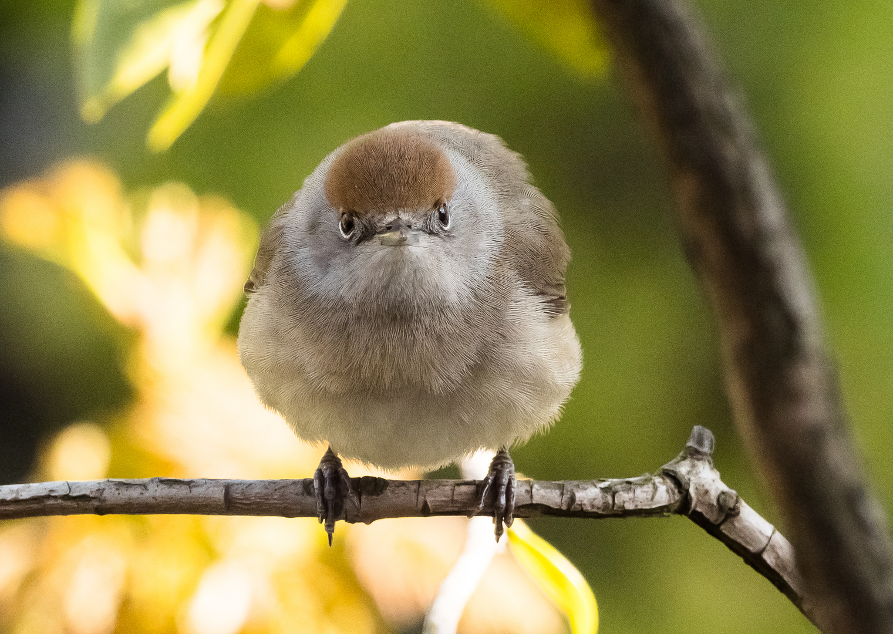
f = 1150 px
> The small brown bird at (413, 307) less wide than 1 inch? Reply YES or NO.
NO
> Looking at this photo, what's the depth of the small brown bird at (413, 307)? (Unit: inches)
6.5 inches
